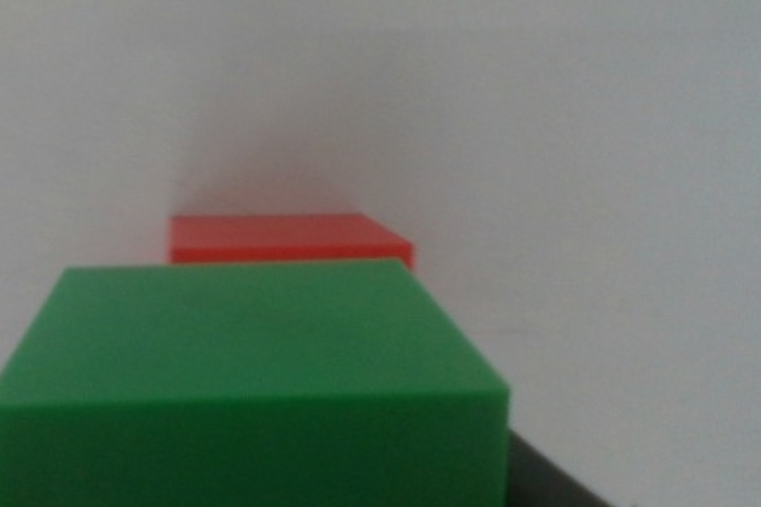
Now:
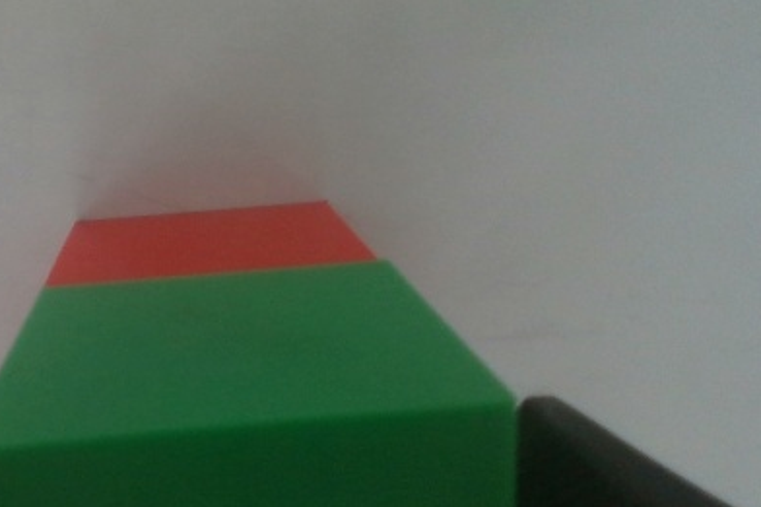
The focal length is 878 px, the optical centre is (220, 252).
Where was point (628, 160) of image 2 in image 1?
[599, 196]
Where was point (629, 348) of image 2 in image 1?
[597, 345]
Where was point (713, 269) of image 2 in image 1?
[663, 285]
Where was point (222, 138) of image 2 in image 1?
[290, 160]
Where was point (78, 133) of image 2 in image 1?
[181, 148]
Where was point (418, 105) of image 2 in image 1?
[441, 144]
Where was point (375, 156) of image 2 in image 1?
[406, 181]
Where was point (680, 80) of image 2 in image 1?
[640, 138]
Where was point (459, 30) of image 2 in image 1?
[474, 89]
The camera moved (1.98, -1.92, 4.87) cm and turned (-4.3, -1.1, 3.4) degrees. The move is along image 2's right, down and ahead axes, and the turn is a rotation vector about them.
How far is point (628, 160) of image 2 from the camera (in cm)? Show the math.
In image 1: (599, 196)
Lens distortion: small
Without the rotation = (599, 196) rotated by (4.3, 1.1, -3.4) degrees = (617, 105)
Parallax in y = 105 - 160 = -55 px
Pixels from centre = 105 - 252 = -147 px
Depth = (focal length * move down - pixels from centre * move ahead) / parallax = (878 * (-1.92) - (-147) * 4.87) / (-55) = (-1685.76 - (-715.89)) / (-55) = -969.87 / (-55) = 17.6 cm
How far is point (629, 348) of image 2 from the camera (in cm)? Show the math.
In image 1: (597, 345)
Lens distortion: small
Without the rotation = (597, 345) rotated by (4.3, 1.1, -3.4) degrees = (618, 256)
Parallax in y = 256 - 348 = -92 px
Pixels from centre = 256 - 252 = 4 px
Depth = (focal length * move down - pixels from centre * move ahead) / parallax = (878 * (-1.92) - 4 * 4.87) / (-92) = (-1685.76 - 19.48) / (-92) = -1705.24 / (-92) = 18.5 cm
